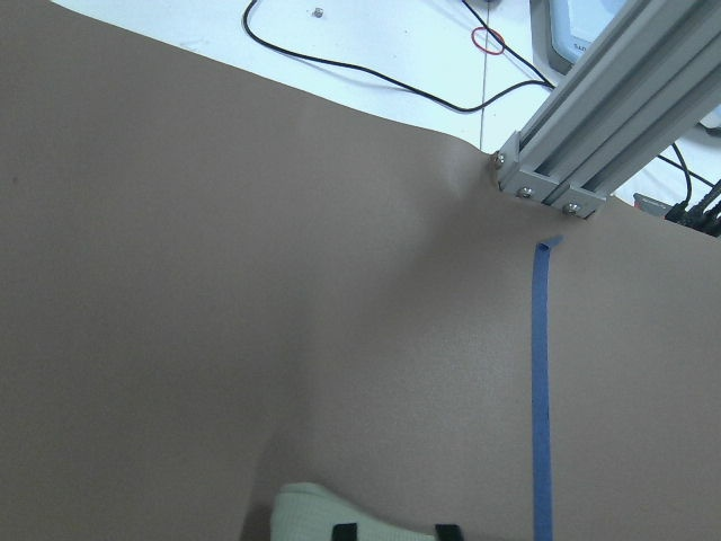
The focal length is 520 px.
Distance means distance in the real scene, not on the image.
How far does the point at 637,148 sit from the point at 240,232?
0.22m

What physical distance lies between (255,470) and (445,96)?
420 mm

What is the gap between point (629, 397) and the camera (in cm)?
29.2

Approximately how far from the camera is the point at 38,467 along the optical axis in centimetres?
19.7

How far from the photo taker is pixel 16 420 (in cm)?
20.2

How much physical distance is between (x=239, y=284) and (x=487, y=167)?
178 mm

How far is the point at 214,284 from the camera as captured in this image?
0.820 ft

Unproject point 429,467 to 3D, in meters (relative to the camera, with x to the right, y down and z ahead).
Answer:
(0.032, 0.089, 0.241)

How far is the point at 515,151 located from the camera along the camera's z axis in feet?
1.03

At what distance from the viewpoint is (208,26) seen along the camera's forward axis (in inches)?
18.51

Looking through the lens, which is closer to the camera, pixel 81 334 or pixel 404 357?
pixel 81 334

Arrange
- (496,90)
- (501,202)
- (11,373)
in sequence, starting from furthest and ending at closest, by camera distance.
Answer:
(496,90), (501,202), (11,373)

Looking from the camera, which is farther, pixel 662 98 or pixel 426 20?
pixel 426 20

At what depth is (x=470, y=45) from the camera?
572 mm

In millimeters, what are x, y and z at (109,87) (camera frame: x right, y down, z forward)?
(-135, -100, 282)

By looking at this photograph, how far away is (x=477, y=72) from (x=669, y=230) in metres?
0.28

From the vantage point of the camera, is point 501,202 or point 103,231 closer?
point 103,231

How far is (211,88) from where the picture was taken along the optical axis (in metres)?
0.30

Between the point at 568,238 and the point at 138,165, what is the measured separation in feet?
0.84

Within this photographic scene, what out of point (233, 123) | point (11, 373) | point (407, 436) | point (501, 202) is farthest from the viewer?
point (501, 202)

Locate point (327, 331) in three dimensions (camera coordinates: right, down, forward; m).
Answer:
(-0.017, 0.028, 0.256)

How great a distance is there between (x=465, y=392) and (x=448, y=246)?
0.09 m

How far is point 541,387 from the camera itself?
0.28 meters
